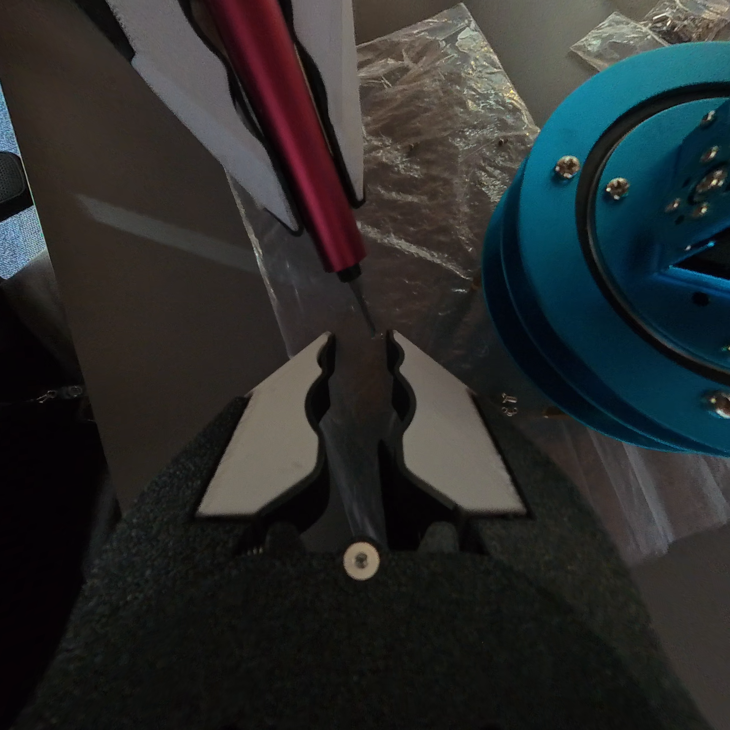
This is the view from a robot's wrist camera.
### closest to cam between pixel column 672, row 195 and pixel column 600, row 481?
Looks like pixel column 672, row 195.

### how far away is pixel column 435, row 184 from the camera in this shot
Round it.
Its depth is about 17 cm.

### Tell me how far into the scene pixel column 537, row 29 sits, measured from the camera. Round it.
About 19 cm.

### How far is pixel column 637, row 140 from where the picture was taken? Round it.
Approximately 9 cm.

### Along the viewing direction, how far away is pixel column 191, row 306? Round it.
Depth: 16 cm.

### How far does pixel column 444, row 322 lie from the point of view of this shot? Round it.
The camera is 16 cm from pixel column 444, row 322.

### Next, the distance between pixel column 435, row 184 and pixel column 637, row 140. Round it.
Close to 10 cm.

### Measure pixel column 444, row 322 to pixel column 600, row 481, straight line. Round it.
The distance is about 10 cm.

